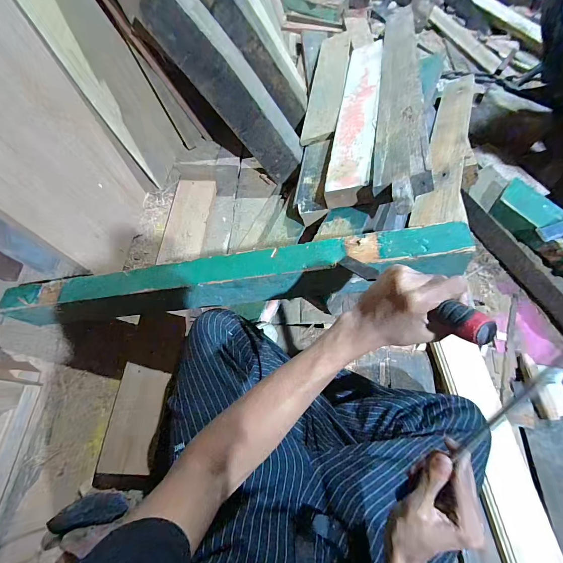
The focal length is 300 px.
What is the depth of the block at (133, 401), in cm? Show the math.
Edges: (163, 312), (117, 489)
Real size ≈ 38.8 cm
Size in pixels = √((163 − 117)² + (489 − 312)²) = 183 px
Distance from the camera = focal length × real size ÷ size in pixels = 300 × 38.8 ÷ 183 = 63.6 cm
